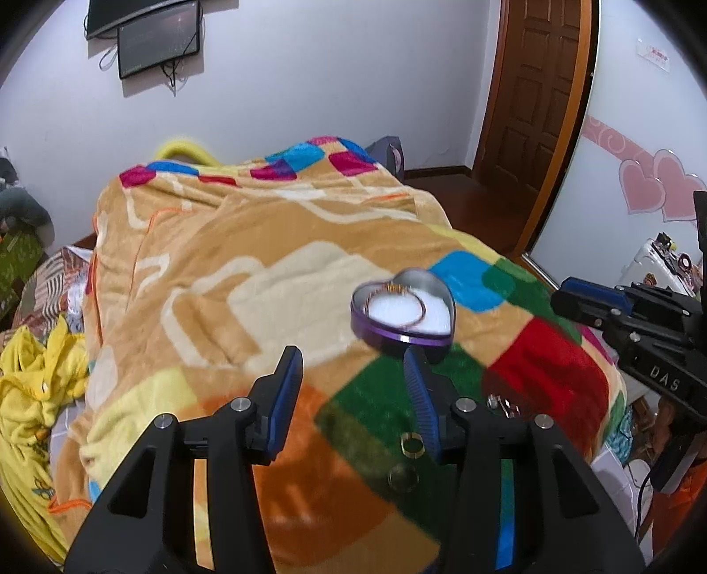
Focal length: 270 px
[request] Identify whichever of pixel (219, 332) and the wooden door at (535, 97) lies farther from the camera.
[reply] The wooden door at (535, 97)
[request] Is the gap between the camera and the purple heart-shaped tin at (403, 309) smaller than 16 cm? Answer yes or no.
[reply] No
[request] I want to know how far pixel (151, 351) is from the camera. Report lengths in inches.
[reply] 8.4 in
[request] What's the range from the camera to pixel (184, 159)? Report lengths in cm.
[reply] 103.3 cm
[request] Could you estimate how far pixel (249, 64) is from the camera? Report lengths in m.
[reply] 0.882 m
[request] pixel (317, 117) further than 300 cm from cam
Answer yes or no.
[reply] No
